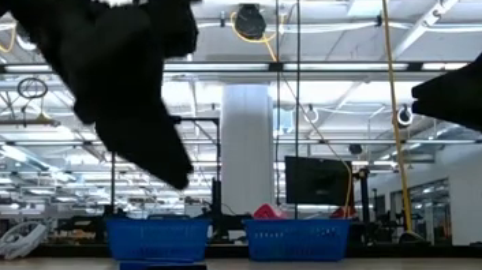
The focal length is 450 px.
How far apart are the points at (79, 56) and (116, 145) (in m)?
0.130
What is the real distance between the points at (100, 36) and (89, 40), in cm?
0.7
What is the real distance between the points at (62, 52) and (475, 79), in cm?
37.7
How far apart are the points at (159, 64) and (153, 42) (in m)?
0.015
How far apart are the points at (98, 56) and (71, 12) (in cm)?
9.5
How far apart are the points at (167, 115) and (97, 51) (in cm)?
6.6
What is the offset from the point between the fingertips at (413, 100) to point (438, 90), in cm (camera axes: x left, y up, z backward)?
-0.6, 0.1, 4.0
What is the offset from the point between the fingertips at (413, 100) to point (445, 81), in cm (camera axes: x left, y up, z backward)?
-1.1, 1.0, 4.4
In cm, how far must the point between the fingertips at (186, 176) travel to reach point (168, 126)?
5.1
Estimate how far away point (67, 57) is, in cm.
24.7
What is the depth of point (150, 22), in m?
0.257
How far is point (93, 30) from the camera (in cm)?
25.0
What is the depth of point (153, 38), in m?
0.273
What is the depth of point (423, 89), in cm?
44.2
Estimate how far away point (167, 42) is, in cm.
34.8
